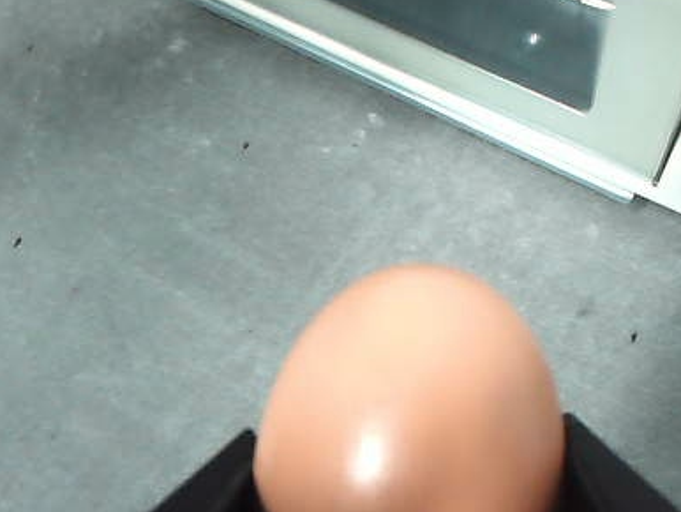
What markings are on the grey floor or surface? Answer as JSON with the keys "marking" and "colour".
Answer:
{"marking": "small scattered specks", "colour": "black"}
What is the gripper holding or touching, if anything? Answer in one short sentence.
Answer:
The gripper is holding a brown egg.
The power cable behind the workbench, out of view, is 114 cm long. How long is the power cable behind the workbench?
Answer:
114 cm
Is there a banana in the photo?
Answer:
No, there isn't.
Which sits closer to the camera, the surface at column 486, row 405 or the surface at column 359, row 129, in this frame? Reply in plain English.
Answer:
Should be the surface at column 486, row 405.
